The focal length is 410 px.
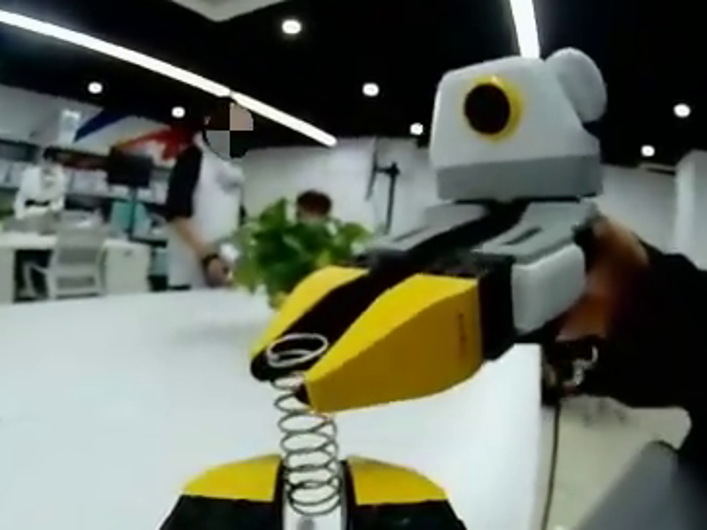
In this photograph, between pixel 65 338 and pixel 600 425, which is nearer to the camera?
pixel 65 338

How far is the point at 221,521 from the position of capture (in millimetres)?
69

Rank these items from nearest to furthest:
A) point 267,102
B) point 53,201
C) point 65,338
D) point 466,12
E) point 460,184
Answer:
point 460,184, point 65,338, point 466,12, point 53,201, point 267,102

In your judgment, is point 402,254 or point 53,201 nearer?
point 402,254

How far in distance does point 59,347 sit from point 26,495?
478mm

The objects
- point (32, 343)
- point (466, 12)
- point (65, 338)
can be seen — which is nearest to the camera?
point (32, 343)

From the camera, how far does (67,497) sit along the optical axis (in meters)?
0.277

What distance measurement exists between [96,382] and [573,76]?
2.306ft

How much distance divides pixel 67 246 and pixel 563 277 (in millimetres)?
3356

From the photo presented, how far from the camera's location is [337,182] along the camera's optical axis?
215.53 inches

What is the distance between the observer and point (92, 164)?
14.248ft

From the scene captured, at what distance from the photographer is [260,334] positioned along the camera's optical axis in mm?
1030

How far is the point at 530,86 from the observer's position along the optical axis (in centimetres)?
15.1

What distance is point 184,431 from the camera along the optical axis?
474 millimetres

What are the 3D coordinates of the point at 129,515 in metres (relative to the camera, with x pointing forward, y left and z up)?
(0.289, 0.202, -0.234)

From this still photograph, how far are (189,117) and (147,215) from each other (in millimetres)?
2102

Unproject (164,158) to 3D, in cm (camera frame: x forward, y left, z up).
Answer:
(516.6, 260.2, 148.3)

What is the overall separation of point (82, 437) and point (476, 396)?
67.4 centimetres

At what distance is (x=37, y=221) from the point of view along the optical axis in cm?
282.5

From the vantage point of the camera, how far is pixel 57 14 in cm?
252.5

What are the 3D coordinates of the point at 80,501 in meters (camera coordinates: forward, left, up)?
(0.281, 0.254, -0.228)

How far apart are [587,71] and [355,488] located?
0.624 ft

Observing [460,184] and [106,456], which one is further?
[106,456]
